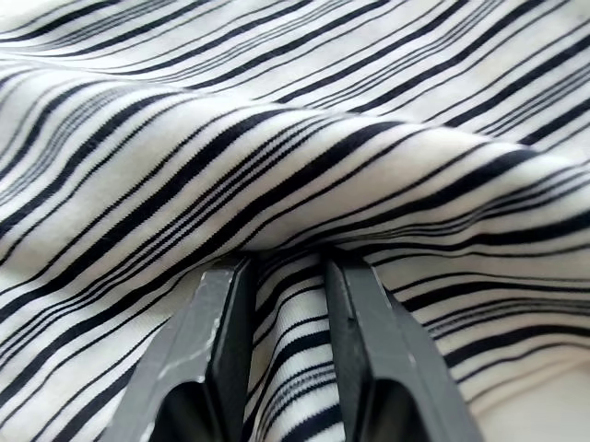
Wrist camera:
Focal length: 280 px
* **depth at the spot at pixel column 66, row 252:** 0.08 metres
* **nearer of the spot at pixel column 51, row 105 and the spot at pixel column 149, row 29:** the spot at pixel column 51, row 105
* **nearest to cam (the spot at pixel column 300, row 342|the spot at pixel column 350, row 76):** the spot at pixel column 300, row 342
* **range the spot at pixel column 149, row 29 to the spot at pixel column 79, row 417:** 0.15 metres
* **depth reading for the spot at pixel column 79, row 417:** 0.09 metres
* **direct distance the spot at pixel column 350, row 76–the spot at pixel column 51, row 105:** 0.10 metres
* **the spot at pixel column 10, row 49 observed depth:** 0.11 metres
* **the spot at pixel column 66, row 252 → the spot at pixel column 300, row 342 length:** 0.07 metres
